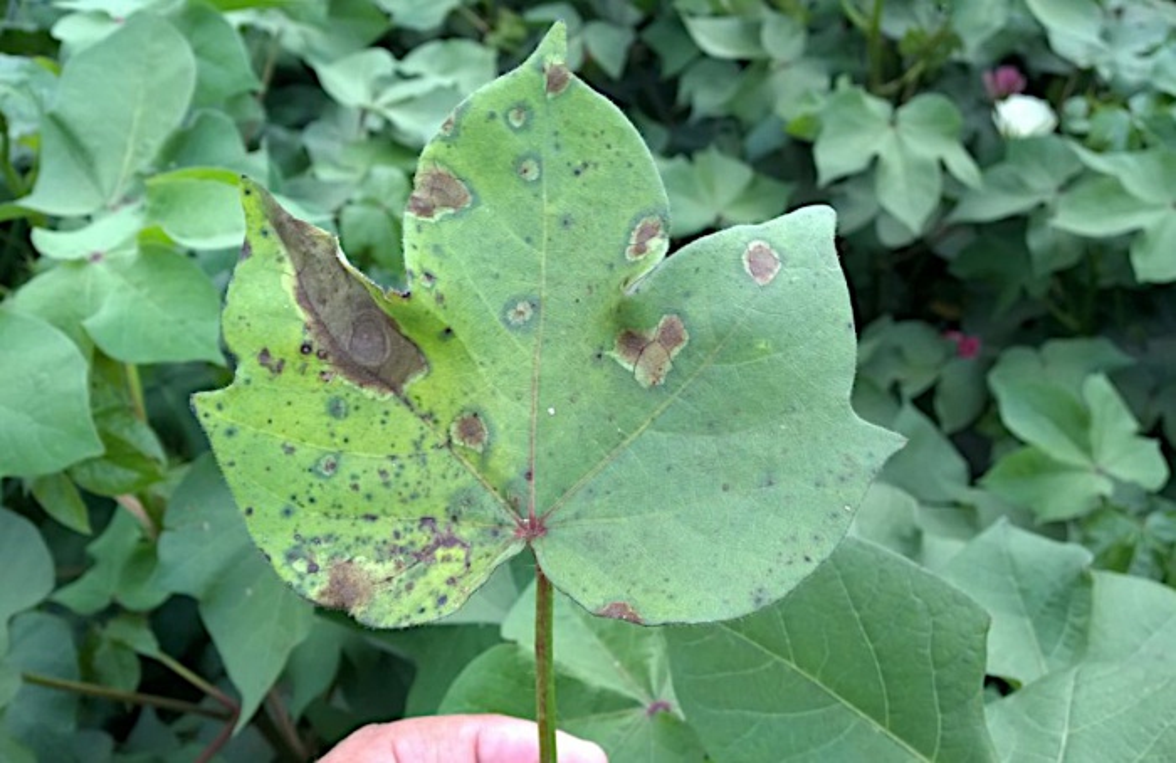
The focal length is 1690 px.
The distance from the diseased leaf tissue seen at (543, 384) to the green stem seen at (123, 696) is 0.27 m.
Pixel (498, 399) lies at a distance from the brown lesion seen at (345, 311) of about 0.03 m.
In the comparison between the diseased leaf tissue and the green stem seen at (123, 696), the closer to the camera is the diseased leaf tissue.
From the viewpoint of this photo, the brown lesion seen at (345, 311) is 0.30 m away.
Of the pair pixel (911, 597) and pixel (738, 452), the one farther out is pixel (911, 597).
